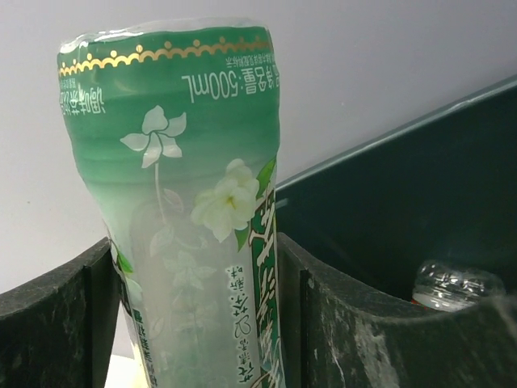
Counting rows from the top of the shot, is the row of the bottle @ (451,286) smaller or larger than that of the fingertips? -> larger
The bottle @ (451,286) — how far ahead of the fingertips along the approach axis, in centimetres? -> 4 cm
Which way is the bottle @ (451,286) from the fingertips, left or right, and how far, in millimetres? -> 205 mm right
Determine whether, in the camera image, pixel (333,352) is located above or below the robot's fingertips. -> below
